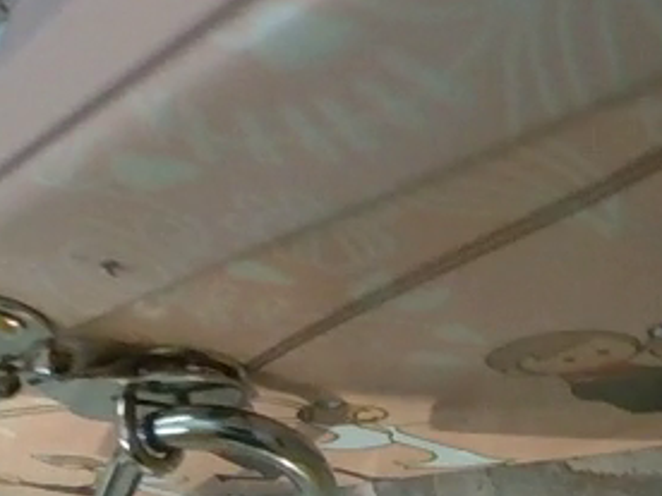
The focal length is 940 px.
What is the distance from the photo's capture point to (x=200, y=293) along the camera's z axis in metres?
0.079

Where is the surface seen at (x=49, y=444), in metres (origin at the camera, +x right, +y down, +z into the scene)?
(-0.041, 0.028, 0.132)

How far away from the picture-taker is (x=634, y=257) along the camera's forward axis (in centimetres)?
7.2

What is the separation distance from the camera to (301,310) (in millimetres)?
82

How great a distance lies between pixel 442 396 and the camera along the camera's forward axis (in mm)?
102

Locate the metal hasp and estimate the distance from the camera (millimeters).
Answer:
(25, 351), 90 millimeters

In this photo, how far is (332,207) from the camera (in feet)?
0.215

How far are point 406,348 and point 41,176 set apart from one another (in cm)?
3.9

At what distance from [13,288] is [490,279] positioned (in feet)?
0.132

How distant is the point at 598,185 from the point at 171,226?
0.030 meters

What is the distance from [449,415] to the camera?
109mm

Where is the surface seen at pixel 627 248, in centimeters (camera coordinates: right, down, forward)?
(2.1, 0.0, 7.0)

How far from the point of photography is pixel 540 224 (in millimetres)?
67

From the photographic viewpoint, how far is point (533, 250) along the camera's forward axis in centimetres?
7.1
